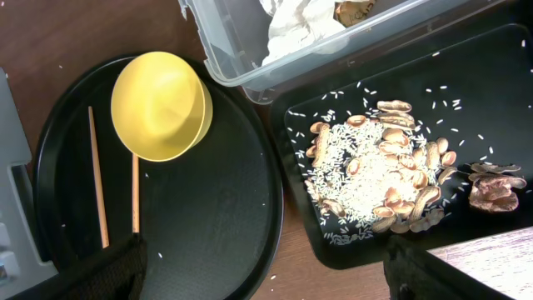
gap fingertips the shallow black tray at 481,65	295mm
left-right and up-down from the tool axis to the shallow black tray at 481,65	212mm right, 37mm up
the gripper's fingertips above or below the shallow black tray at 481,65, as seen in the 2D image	below
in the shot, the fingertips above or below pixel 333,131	below
